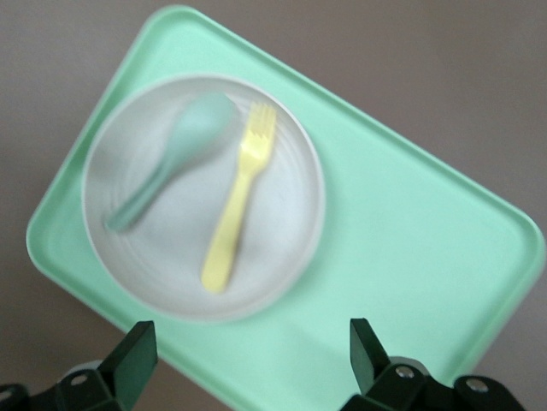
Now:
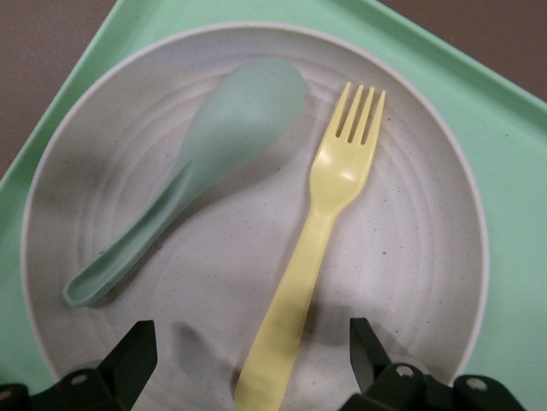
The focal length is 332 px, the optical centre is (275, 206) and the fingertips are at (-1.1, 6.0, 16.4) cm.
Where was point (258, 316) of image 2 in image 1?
[212, 234]
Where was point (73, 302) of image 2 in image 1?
[110, 229]
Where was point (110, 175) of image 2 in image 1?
[126, 158]
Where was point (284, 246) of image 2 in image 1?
[224, 195]
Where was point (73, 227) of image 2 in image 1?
[108, 188]
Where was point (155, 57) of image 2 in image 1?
[151, 94]
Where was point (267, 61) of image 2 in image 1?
[212, 93]
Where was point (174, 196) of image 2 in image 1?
[163, 169]
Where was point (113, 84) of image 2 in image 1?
[127, 108]
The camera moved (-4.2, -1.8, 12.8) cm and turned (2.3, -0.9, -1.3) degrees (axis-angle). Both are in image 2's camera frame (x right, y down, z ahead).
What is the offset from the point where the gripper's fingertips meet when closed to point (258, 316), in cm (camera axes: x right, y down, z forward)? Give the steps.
Same point in image 1: (212, 234)
Lens distortion: small
With the camera's turn undone = (212, 234) rotated by (-2.3, 0.9, 1.3) degrees = (216, 246)
Disparity in y = 246 - 316 = -70 px
Pixels from centre = 246 - 206 = 40 px
Depth = (focal length * move down - pixels from centre * move ahead) / disparity = (332 * (-1.8) - 40 * 12.8) / (-70) = (-597.6 - 512) / (-70) = -1109.6 / (-70) = 15.9 cm
Right of the camera = (x - centre x) * depth / focal length = (258 - 275) * 15.9 / 332 = -0.8 cm
Down from the camera = (y - centre y) * depth / focal length = (316 - 206) * 15.9 / 332 = 5.3 cm
Offset = (right, down, depth) - fingertips = (-0.8, 5.3, 15.9) - (-1.1, 6.0, 16.4) = (0.3, -0.7, -0.5) cm
Between the fingers? yes
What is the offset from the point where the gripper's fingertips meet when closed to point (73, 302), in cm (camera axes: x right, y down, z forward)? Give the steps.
Same point in image 1: (110, 229)
Lens distortion: small
With the camera's turn undone = (110, 229) rotated by (-2.3, 0.9, 1.3) degrees = (115, 239)
Disparity in y = 239 - 302 = -63 px
Pixels from centre = 239 - 206 = 33 px
Depth = (focal length * move down - pixels from centre * move ahead) / disparity = (332 * (-1.8) - 33 * 12.8) / (-63) = (-597.6 - 422.4) / (-63) = -1020 / (-63) = 16.2 cm
Right of the camera = (x - centre x) * depth / focal length = (73 - 275) * 16.2 / 332 = -9.9 cm
Down from the camera = (y - centre y) * depth / focal length = (302 - 206) * 16.2 / 332 = 4.7 cm
Offset = (right, down, depth) - fingertips = (-9.9, 4.7, 16.2) - (-1.1, 6.0, 16.4) = (-8.8, -1.3, -0.2) cm
Between the fingers? no
